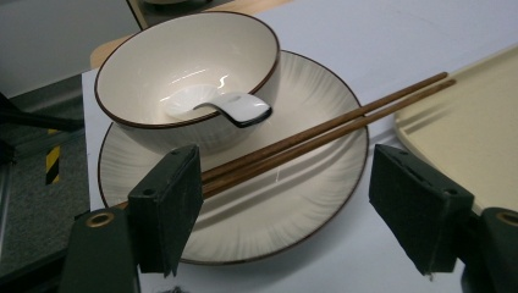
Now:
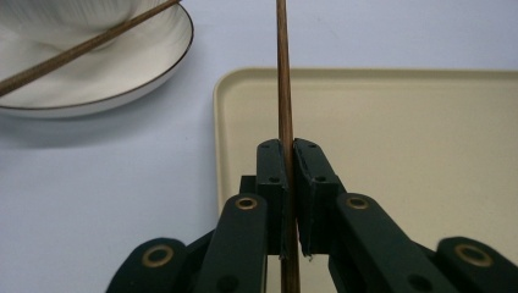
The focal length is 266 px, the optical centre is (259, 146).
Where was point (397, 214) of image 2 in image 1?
out of view
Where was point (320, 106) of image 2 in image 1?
[499, 106]
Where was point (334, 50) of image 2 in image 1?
[446, 38]
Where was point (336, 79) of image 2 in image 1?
[486, 69]
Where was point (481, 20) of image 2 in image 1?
out of view
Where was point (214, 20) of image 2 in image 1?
[307, 53]
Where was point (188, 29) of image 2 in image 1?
[327, 77]
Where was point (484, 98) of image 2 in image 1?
out of view
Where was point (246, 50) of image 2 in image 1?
[368, 73]
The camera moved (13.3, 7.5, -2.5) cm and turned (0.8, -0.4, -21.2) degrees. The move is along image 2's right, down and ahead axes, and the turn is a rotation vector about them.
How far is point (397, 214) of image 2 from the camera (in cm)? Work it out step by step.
In image 1: out of view, so can't triangulate
Depth by eye ≈ 17.3 cm
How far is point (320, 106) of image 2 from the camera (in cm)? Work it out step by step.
In image 1: (499, 106)
Lens distortion: small
Corrected for the turn = (499, 106) rotated by (-0.8, 0.4, 21.2) degrees = (500, 200)
Shift in x = 500 − 320 = 180 px
Pixels from centre = 500 − 259 = 241 px
Depth = (focal length × move right − pixels from centre × move ahead) / shift = (266 × 13.3 − 241 × (-2.5)) / 180 = (3537.8 − (-602.5)) / 180 = 4140.3 / 180 = 23.0 cm
